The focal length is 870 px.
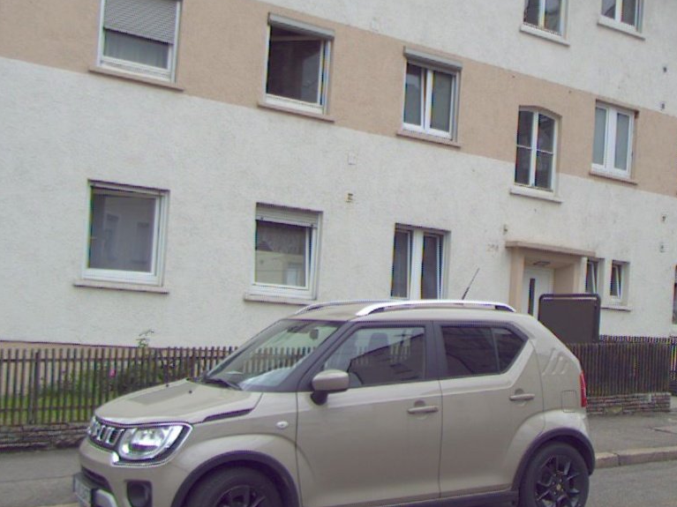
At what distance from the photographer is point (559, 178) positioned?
54.7 ft

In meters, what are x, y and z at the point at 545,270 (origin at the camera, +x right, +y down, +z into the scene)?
(4.05, 0.31, 16.80)

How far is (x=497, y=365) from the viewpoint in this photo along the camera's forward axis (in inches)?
240

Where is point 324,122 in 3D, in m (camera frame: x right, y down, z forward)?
(-0.21, -2.04, 14.25)

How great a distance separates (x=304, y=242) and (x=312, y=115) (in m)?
1.96

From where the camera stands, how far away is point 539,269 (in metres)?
16.8

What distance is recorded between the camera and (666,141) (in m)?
18.2

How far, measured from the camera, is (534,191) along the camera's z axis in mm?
16360

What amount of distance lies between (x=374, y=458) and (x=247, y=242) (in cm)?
854

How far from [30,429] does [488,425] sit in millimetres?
4544

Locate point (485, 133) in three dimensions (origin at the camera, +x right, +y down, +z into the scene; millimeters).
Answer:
(2688, -2080, 15844)

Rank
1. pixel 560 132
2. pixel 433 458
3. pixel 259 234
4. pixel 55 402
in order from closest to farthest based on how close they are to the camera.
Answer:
pixel 433 458 < pixel 55 402 < pixel 259 234 < pixel 560 132

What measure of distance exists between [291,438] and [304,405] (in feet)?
0.72

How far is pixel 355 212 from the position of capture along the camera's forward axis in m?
14.5

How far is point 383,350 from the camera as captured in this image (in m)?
6.55

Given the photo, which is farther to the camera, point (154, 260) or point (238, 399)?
point (154, 260)

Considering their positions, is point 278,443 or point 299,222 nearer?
point 278,443

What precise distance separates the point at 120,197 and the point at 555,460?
8809 millimetres

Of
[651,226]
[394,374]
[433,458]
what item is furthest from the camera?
[651,226]

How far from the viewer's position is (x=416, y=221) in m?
15.3

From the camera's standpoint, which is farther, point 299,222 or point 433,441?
point 299,222

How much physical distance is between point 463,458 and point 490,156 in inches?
422

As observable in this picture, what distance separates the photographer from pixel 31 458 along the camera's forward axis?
296 inches
